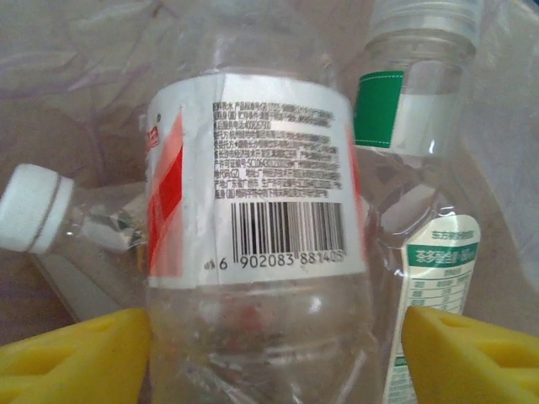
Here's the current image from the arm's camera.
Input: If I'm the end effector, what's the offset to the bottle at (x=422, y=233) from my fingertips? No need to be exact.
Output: 2 inches right, 1 inch up, 1 inch forward
